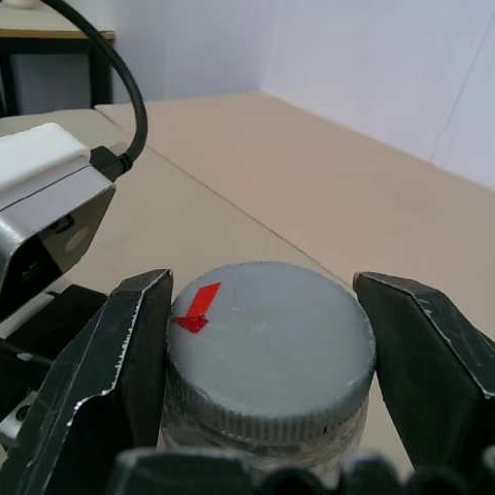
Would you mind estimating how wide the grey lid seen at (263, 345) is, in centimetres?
4.2 centimetres

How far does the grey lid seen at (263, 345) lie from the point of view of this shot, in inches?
3.3 inches

